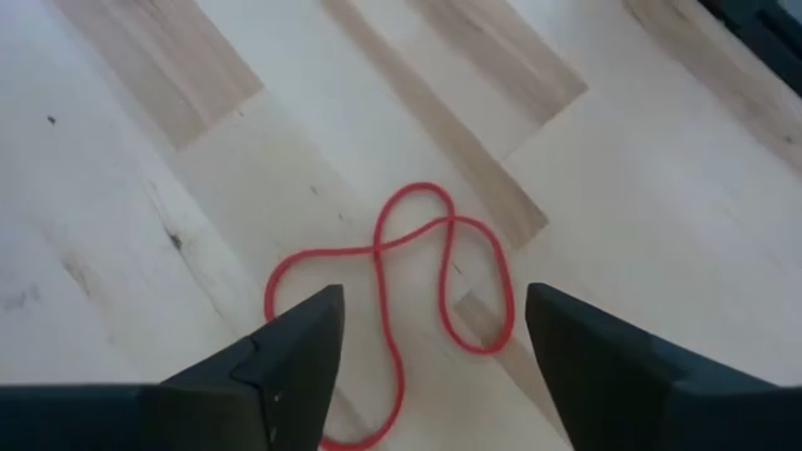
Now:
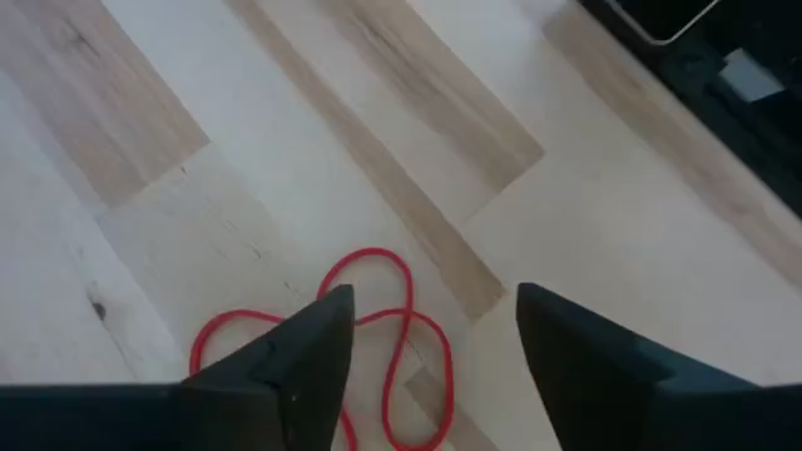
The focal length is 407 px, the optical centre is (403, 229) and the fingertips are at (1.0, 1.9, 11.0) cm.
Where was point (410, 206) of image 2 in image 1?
[454, 141]
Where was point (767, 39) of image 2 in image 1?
out of view
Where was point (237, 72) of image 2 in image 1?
[285, 18]
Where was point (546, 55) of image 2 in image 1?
out of view
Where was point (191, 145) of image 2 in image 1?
[246, 90]
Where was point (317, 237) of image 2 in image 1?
[369, 174]
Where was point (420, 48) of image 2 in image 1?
out of view
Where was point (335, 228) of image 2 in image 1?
[384, 165]
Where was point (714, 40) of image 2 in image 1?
out of view
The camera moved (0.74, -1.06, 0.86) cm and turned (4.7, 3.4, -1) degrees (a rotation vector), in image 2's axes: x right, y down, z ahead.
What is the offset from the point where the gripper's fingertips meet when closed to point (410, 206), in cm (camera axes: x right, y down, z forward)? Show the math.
Match in image 1: (454, 141)
Lens distortion: small
Corrected for the turn = (454, 141) rotated by (-4.7, -3.4, 1) degrees = (430, 176)
Shift in y = 176 - 206 = -30 px
Pixels from centre = 176 - 229 = -53 px
Depth = (focal length * move down - pixels from centre * move ahead) / shift = (407 * (-1.06) - (-53) * 0.86) / (-30) = (-431.42 - (-45.58)) / (-30) = -385.84 / (-30) = 12.9 cm
Right of the camera = (x - centre x) * depth / focal length = (410 - 403) * 12.9 / 407 = 0.2 cm
Down from the camera = (y - centre y) * depth / focal length = (206 - 229) * 12.9 / 407 = -0.7 cm
From the fingertips = (right, down, depth) - fingertips = (0.2, -0.7, 12.9) - (1.0, 1.9, 11.0) = (-0.8, -2.6, 1.9) cm
Between the fingers? no
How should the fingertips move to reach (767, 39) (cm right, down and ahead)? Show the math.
Match in image 1: out of view, so can't triangulate
Depth by eye: about 13.0 cm
Right of the camera: about 11.8 cm
Down from the camera: about -6.1 cm
From the fingertips = (right, down, depth) - fingertips = (11.8, -6.1, 13.0) - (1.0, 1.9, 11.0) = (10.8, -8.0, 2.0) cm
Between the fingers? no
